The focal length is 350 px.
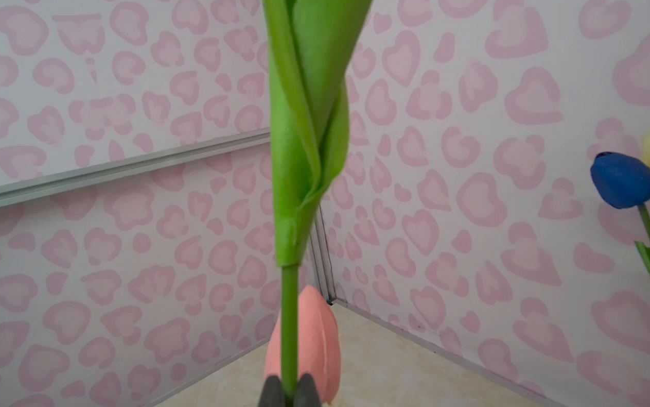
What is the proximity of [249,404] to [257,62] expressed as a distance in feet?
2.05

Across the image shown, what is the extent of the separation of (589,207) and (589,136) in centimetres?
7.3

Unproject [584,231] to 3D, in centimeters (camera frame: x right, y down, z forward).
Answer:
(28.9, 2.9, 42.8)

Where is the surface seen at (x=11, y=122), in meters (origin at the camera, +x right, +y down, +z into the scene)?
(-0.508, -0.122, 0.499)

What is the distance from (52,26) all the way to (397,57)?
573mm

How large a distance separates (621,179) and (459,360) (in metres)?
0.39

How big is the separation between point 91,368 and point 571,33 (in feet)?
2.76

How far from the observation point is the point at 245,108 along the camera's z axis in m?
0.74

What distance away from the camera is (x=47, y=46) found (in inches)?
20.53

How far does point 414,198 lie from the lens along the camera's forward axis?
0.60 metres

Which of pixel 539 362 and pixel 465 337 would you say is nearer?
pixel 539 362

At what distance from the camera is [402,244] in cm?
65.1

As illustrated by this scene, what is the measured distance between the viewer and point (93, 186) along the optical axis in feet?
1.89

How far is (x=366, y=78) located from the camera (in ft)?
2.04

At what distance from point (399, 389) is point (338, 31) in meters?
0.56

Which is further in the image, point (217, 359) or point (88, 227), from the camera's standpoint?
point (217, 359)

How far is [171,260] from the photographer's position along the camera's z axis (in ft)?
2.18

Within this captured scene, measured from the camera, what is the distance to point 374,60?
0.60 metres

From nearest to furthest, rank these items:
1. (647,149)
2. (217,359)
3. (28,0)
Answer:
1. (647,149)
2. (28,0)
3. (217,359)

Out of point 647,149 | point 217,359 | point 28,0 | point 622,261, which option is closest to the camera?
point 647,149

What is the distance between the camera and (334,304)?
0.81 meters

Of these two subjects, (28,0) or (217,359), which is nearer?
(28,0)

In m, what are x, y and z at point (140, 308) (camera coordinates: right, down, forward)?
(-0.360, 0.191, 0.636)
